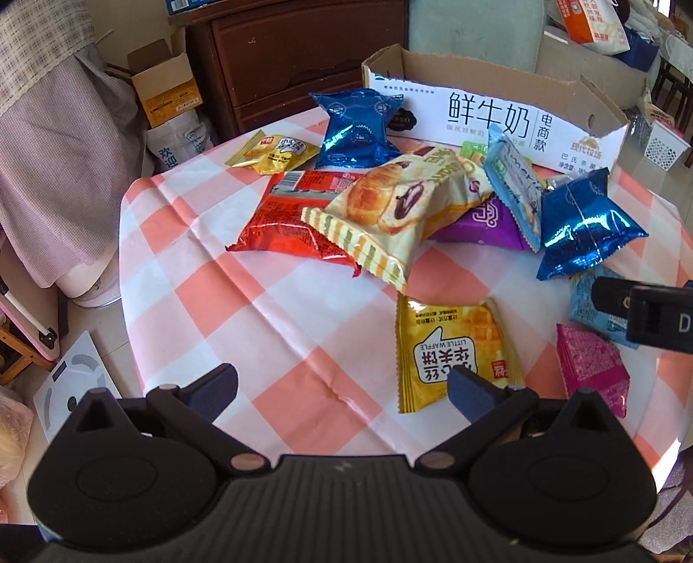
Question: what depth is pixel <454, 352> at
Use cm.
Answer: The camera sees pixel <454, 352> at a depth of 17.5 cm.

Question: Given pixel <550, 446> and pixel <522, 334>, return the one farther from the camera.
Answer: For pixel <550, 446> versus pixel <522, 334>, the deeper object is pixel <522, 334>.

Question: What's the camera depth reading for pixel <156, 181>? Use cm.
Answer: Pixel <156, 181> sits 32.3 cm from the camera.

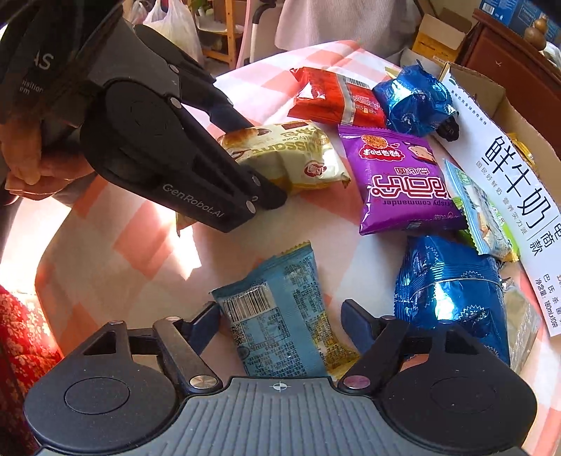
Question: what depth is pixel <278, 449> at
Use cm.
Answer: The camera sees pixel <278, 449> at a depth of 3.7 cm.

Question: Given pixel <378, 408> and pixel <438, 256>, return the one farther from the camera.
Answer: For pixel <378, 408> versus pixel <438, 256>, the deeper object is pixel <438, 256>.

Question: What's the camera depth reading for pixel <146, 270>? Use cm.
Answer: Pixel <146, 270> sits 16.8 cm from the camera.

